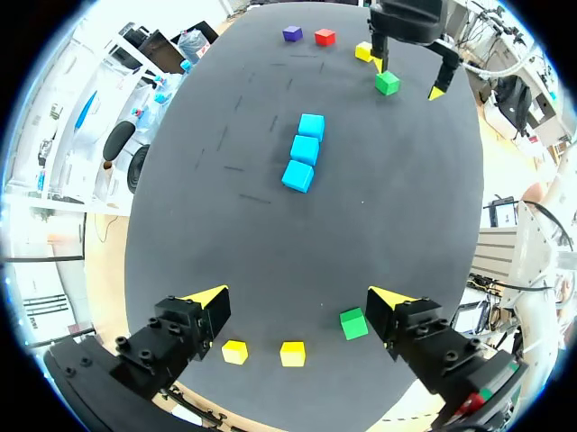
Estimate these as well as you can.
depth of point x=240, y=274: 26.5 cm.
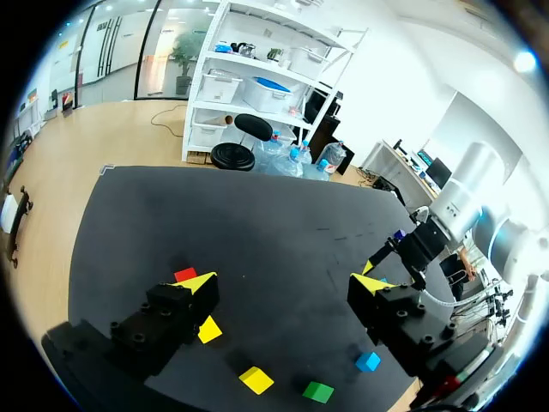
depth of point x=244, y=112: 126.0 cm.
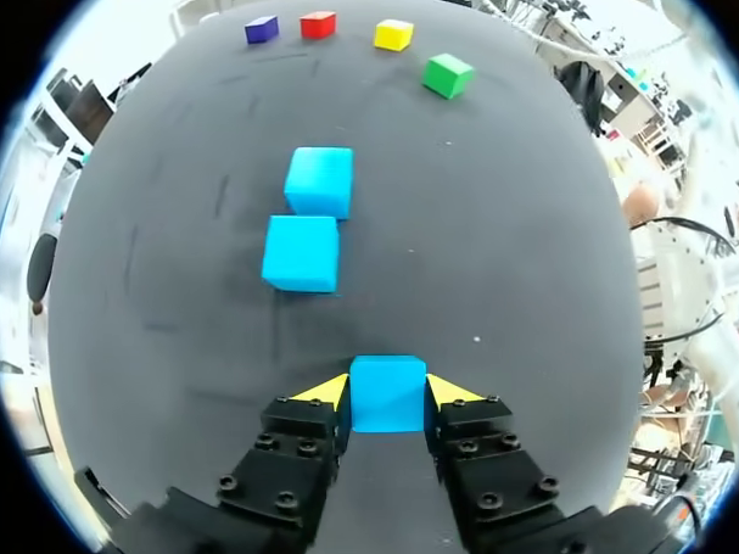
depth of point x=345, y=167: 11.9 cm.
